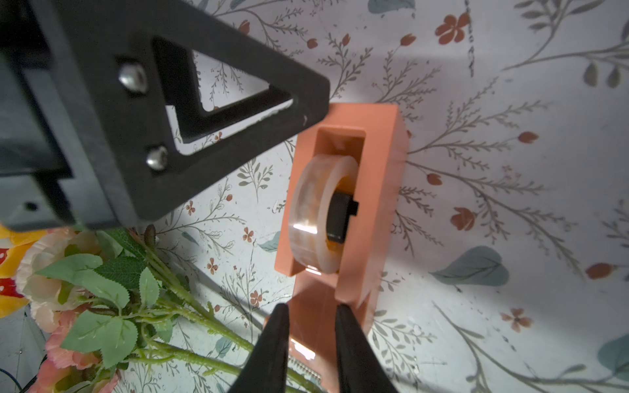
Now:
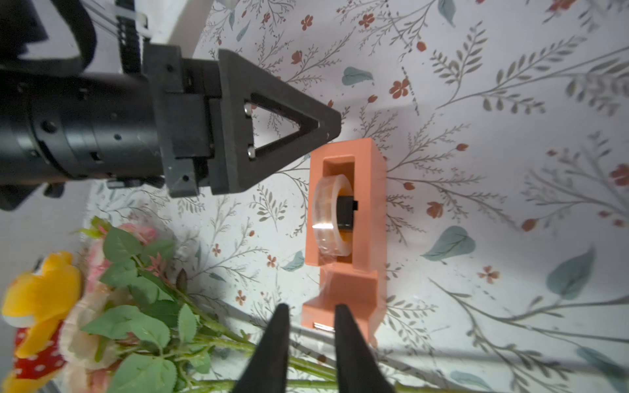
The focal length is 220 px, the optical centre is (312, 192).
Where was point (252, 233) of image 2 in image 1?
[229, 197]
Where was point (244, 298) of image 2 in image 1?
[216, 267]
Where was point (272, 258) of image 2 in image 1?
[249, 232]
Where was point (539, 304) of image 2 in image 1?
[577, 374]
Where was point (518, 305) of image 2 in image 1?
[547, 366]
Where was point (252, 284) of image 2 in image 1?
[225, 255]
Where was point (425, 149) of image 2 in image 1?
[470, 130]
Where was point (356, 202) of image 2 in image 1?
[355, 204]
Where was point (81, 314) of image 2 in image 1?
[36, 257]
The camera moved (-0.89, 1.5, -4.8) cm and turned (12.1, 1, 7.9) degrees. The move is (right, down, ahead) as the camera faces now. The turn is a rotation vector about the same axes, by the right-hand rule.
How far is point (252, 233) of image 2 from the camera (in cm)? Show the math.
Match in image 1: (229, 197)
Lens distortion: small
Corrected for the turn = (229, 197) rotated by (-12.1, -1, -7.9) degrees = (227, 257)
Shift in x = 227 - 252 = -25 px
Pixels from centre = 227 - 312 = -85 px
Depth = (focal length · move right - pixels from centre · move ahead) / shift = (220 · (-0.89) - (-85) · (-4.8)) / (-25) = (-195.8 - 408) / (-25) = -603.8 / (-25) = 24.2 cm
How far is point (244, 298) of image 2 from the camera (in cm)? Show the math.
Match in image 1: (216, 267)
Lens distortion: small, but non-square pixels can throw off triangulation
Depth ≈ 23.6 cm
